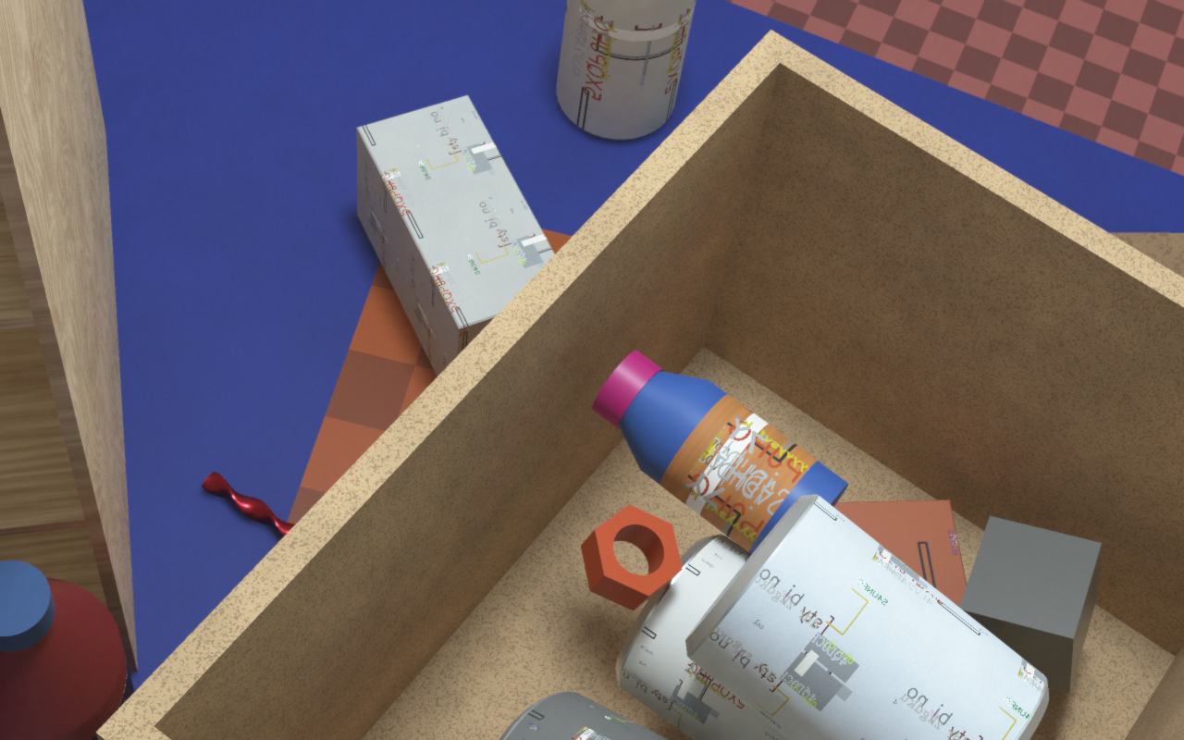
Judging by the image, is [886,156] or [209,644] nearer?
[209,644]

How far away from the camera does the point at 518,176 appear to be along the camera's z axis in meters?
1.042

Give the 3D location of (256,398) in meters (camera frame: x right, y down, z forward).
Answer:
(-0.164, 0.014, 0.952)

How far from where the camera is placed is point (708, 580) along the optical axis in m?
0.748

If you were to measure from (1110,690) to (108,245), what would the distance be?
529 mm

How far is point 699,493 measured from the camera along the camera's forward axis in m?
0.755

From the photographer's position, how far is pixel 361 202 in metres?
0.999

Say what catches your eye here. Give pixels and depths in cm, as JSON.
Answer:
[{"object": "bottle", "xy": [711, 450], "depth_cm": 75.0}, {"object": "can", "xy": [858, 644], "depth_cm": 65.2}]

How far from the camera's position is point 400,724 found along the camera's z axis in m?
0.866

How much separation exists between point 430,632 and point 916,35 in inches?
52.25

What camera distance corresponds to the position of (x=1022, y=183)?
78.6 centimetres

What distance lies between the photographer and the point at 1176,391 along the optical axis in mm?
796

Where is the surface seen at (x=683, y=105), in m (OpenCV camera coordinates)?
(0.051, -0.147, 1.079)

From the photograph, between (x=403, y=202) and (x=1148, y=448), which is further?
(x=403, y=202)

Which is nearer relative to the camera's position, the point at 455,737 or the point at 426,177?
the point at 455,737

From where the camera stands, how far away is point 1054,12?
6.781 feet

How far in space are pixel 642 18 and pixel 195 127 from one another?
0.819 feet

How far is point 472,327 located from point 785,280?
14.8cm
